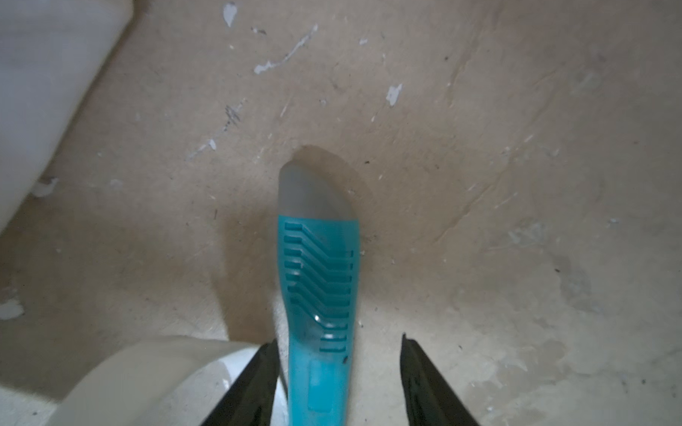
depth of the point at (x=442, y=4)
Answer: 10.3cm.
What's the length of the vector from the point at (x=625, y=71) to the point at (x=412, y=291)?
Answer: 12.9cm.
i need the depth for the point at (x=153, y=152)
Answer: 10.5cm.
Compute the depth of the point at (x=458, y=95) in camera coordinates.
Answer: 10.9cm.
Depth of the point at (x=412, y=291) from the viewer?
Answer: 12.2cm.
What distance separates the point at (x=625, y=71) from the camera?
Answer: 11.2cm.
